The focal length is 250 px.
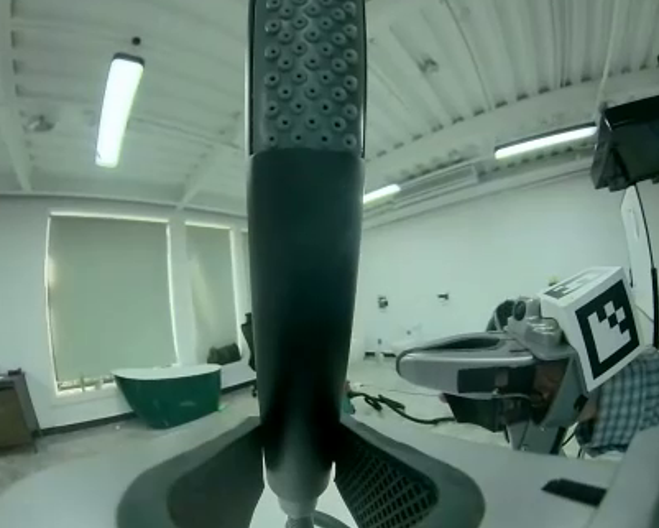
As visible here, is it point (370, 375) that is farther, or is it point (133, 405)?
point (370, 375)

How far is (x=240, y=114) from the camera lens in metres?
2.060

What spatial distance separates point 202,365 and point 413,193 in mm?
4002

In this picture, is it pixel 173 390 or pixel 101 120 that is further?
pixel 173 390

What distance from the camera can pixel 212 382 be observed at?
256.8cm

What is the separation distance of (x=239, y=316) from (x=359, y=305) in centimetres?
246.2

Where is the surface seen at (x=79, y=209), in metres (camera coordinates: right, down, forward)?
(-3.149, -0.789, 2.239)

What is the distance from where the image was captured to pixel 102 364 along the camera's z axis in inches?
84.84

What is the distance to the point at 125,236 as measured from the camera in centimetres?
269.8

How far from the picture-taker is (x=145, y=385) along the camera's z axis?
1927 millimetres

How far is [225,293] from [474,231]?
4053 mm

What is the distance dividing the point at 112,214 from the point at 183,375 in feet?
7.736

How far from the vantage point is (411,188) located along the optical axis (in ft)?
12.323

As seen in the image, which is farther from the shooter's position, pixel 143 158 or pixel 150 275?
pixel 150 275

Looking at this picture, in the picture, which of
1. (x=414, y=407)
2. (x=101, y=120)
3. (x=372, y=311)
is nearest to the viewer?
(x=101, y=120)

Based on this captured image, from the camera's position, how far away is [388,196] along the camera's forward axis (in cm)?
412.1

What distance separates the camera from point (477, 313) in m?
3.708

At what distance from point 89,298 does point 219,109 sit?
105.75 inches

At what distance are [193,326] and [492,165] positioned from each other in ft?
16.557

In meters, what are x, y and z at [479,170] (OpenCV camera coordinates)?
(2.328, -1.462, 3.566)

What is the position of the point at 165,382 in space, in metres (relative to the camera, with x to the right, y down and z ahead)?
(-1.696, 1.233, 2.069)

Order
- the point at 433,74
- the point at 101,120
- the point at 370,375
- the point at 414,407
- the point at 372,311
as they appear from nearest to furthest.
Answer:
the point at 101,120
the point at 433,74
the point at 414,407
the point at 370,375
the point at 372,311

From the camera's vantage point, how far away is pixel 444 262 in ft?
13.371
